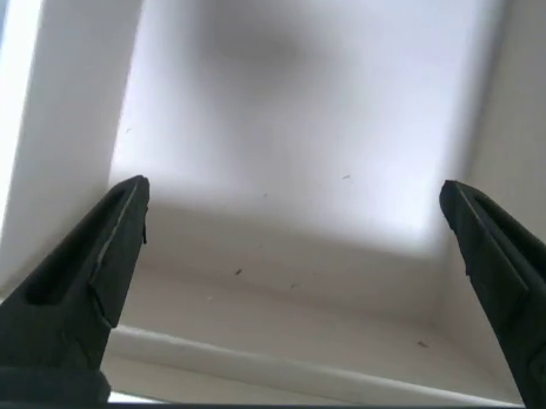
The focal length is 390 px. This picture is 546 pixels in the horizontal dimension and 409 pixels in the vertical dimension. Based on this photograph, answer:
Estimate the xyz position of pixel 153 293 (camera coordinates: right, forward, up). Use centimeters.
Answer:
(-9.2, 29.8, -6.9)

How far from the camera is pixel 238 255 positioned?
1.165 ft

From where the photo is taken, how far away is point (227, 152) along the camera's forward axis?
34.3cm

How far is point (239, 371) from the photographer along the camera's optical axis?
0.22 m

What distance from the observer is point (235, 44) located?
331mm

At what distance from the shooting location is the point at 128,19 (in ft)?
1.01

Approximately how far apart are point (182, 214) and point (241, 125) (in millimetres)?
97

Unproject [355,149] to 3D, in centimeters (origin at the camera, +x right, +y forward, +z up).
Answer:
(7.4, 34.2, 4.9)

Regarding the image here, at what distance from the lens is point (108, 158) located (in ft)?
1.10

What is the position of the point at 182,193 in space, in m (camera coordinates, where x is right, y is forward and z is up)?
(-0.082, 0.349, 0.010)

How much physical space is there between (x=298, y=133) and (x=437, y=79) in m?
0.13

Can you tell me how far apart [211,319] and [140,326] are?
5.3 centimetres

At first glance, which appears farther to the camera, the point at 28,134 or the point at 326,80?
the point at 326,80

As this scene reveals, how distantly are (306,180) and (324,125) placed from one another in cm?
5.1

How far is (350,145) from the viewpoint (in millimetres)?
342

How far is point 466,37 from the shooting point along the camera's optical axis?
0.34 m

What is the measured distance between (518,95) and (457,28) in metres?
0.09

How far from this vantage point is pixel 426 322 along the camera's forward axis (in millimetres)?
351

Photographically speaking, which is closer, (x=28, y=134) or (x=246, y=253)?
(x=28, y=134)

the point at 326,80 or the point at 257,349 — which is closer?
the point at 257,349

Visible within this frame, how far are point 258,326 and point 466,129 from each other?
246 mm
